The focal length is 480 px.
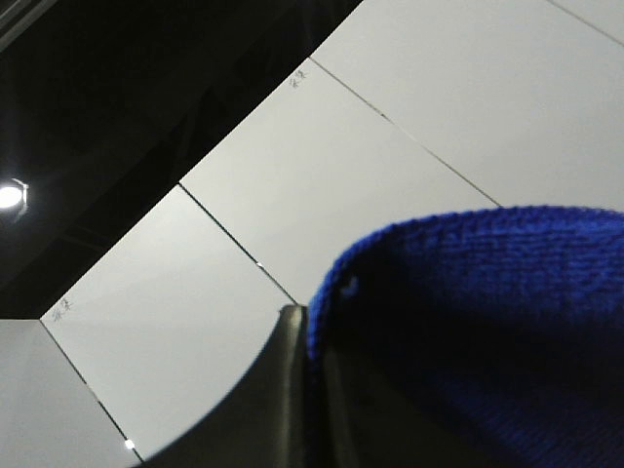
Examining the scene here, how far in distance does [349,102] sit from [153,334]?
0.565 meters

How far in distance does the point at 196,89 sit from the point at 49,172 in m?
0.836

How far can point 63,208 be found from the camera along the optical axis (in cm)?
252.6

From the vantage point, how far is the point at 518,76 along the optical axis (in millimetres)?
863

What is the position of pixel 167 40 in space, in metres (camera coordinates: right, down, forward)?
(-0.679, -0.819, 2.304)

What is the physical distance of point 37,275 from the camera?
2.612 m

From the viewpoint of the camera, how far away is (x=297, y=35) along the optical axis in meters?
2.592

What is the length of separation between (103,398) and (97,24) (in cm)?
169.1

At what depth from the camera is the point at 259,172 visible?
3.016ft

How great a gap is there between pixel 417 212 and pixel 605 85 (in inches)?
14.94

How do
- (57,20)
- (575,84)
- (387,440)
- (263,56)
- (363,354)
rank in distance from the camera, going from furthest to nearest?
(263,56) → (57,20) → (575,84) → (363,354) → (387,440)

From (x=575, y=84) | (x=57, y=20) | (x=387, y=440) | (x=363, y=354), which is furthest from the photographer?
(x=57, y=20)

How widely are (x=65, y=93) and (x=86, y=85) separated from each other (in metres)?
0.095

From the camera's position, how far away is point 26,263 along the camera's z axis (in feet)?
8.310

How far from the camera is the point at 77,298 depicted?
935 millimetres

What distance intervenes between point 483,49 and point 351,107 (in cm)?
26.0

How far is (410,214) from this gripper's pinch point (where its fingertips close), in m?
0.744

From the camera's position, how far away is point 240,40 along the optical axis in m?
2.479

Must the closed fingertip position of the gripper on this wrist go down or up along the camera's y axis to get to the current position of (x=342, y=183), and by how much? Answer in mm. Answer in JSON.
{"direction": "up", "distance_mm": 85}

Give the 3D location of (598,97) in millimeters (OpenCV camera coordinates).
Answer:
(486, -194, 820)

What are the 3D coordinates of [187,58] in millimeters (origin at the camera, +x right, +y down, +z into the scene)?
(-616, -778, 2434)

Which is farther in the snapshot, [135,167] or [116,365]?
[135,167]

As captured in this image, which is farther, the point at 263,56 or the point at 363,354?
the point at 263,56

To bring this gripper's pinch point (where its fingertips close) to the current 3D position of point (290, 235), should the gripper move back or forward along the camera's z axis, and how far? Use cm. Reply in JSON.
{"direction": "forward", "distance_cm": 75.5}

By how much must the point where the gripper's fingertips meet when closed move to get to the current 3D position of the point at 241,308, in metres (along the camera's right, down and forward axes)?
(-0.123, 0.140, 0.741)

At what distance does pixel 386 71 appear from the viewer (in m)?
0.921
